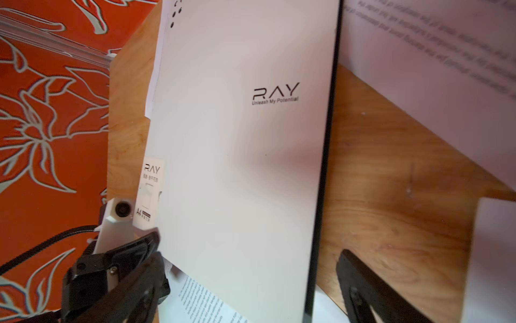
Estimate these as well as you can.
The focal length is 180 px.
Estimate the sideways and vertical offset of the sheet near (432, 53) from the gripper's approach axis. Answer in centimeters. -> 10.3 centimeters right / 9.0 centimeters up
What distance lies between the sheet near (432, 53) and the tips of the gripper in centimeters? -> 14.7 centimeters
